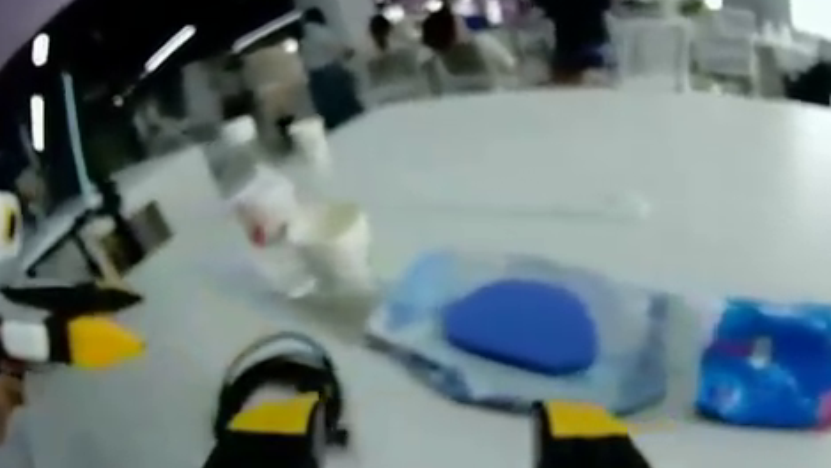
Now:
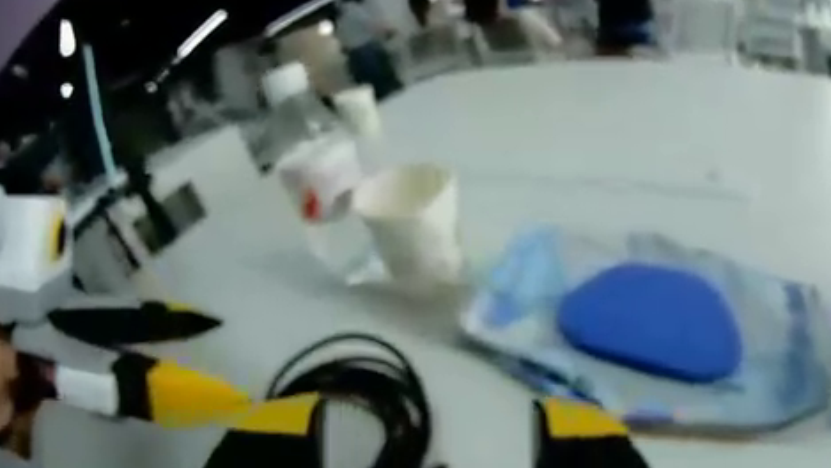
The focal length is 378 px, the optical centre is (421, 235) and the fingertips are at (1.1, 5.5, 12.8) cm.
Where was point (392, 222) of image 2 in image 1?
[316, 248]
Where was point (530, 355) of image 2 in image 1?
[419, 351]
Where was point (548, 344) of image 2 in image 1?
[433, 343]
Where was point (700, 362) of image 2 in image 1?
[559, 359]
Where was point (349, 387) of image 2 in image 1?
[284, 375]
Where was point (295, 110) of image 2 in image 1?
[245, 155]
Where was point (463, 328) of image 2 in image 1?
[368, 330]
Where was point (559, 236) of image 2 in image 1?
[452, 258]
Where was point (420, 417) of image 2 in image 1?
[333, 395]
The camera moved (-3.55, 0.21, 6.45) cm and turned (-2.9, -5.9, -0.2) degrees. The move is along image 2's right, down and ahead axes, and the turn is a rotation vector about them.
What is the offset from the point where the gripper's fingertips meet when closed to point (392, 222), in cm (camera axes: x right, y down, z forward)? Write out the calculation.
Same point in image 1: (316, 248)
Lens distortion: too large to triangulate
Depth by eye ~ 21.4 cm
Right of the camera = (x - centre x) * depth / focal length = (392 - 421) * 21.4 / 378 = -1.6 cm
Down from the camera = (y - centre y) * depth / focal length = (222 - 235) * 21.4 / 378 = -0.7 cm
Offset = (right, down, depth) - fingertips = (-1.6, -0.7, 21.4) - (1.1, 5.5, 12.8) = (-2.7, -6.2, 8.6) cm
Would the fingertips close on that exact spot? no
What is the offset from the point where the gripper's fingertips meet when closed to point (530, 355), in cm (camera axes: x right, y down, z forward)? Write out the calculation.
Same point in image 1: (419, 351)
Lens distortion: too large to triangulate
Depth by eye ~ 18.9 cm
Right of the camera ~ 5.9 cm
Down from the camera ~ 6.4 cm
Offset = (right, down, depth) - fingertips = (5.9, 6.4, 18.9) - (1.1, 5.5, 12.8) = (4.8, 0.9, 6.1) cm
Would the fingertips close on that exact spot? no
